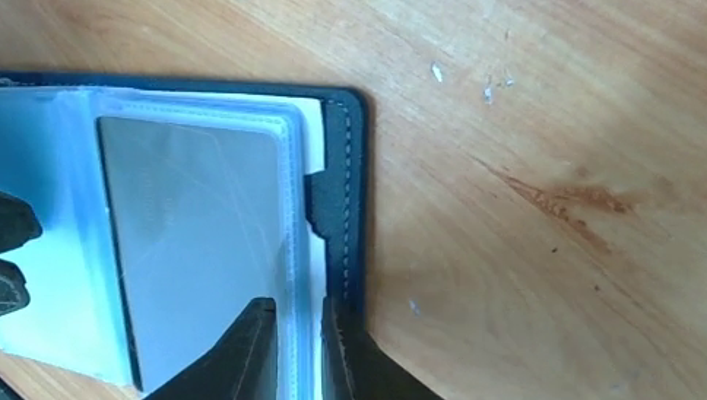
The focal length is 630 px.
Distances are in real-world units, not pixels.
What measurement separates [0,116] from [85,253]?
1.84 inches

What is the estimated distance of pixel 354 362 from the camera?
99 mm

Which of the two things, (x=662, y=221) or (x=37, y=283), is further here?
(x=37, y=283)

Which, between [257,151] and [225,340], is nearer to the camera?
[225,340]

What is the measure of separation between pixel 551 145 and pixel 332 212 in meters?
0.050

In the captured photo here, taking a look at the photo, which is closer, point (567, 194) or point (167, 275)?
point (567, 194)

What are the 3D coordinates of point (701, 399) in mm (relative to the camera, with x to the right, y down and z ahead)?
(67, 39, 125)

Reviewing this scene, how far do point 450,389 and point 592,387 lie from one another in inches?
1.26

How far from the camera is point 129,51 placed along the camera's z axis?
161 mm

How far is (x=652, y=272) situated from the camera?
0.122 metres

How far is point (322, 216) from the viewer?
0.147 m

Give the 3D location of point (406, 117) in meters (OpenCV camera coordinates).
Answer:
(0.011, -0.017, 0.134)

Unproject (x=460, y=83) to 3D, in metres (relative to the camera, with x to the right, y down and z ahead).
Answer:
(0.021, -0.023, 0.127)

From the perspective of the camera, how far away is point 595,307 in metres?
0.129

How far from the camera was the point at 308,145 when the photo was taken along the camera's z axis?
142mm

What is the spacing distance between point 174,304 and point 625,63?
0.126m

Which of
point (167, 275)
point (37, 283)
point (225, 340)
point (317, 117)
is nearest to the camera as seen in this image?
point (225, 340)

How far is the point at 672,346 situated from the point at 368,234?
6.5 cm

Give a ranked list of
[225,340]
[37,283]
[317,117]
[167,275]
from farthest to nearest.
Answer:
[37,283] → [167,275] → [317,117] → [225,340]

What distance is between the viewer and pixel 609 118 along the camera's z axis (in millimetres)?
117

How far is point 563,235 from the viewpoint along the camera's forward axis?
12.7 cm

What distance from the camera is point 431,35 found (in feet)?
0.413

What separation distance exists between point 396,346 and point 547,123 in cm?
6.5
